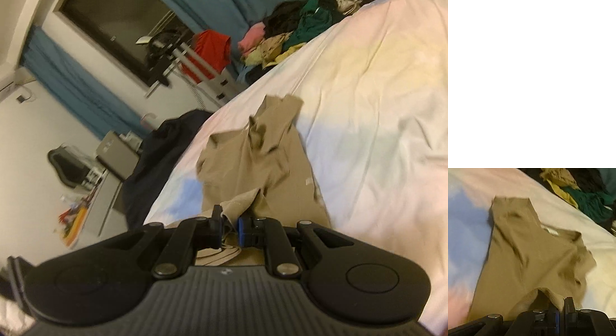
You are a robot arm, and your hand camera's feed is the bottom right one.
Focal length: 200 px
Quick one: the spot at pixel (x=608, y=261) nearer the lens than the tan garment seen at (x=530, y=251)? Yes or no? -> No.
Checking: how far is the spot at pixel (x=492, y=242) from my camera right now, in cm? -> 38.1cm.
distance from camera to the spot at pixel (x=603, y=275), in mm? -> 595mm.
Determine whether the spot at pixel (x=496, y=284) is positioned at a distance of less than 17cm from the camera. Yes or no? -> No.
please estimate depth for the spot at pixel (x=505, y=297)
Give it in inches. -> 13.1in.
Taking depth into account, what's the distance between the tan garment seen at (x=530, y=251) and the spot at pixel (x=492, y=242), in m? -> 0.078m.
